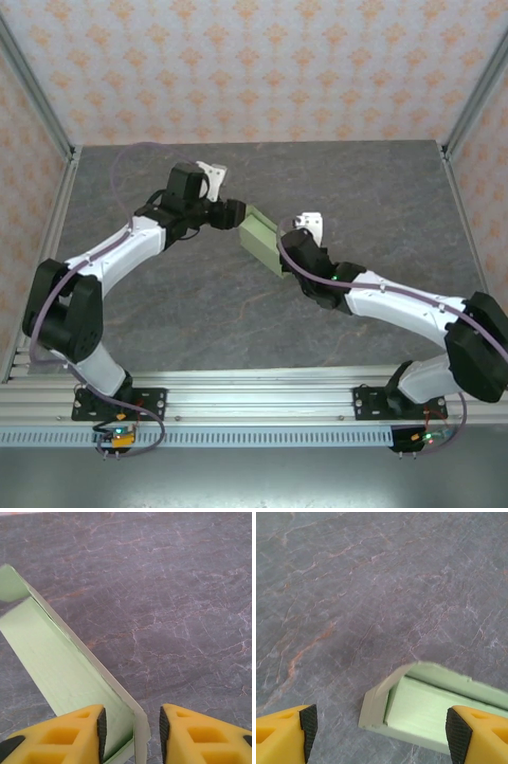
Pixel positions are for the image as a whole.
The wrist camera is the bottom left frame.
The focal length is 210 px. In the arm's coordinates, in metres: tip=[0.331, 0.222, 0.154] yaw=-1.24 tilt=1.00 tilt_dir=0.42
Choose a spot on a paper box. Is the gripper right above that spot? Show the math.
Paper box: at (57, 659)
Going straight down, the gripper lands at: (150, 739)
Error right in the image ≈ -0.062 m
Error up in the image ≈ 0.047 m
Image right, in the arm's axes = (cos(yaw), sin(yaw)) = (cos(-1.24), sin(-1.24)) = (0.325, -0.946)
Image up, in the arm's axes = (-sin(yaw), cos(yaw)) = (0.946, 0.325)
Move = error right · image right + error up · image up = -0.062 · (0.325, -0.946) + 0.047 · (0.946, 0.325) = (0.024, 0.074) m
Target = tip + move = (0.331, 0.222) + (0.024, 0.074) = (0.355, 0.296) m
Length of the move = √(0.024² + 0.074²) = 0.078 m
Lined up (within 0.02 m)? 0.078 ≥ 0.02, so no
